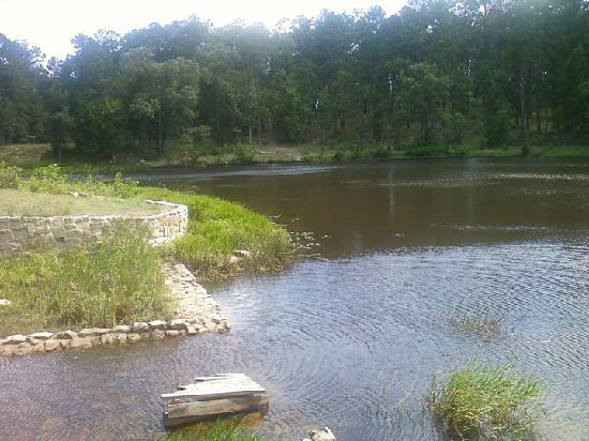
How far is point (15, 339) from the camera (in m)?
10.71
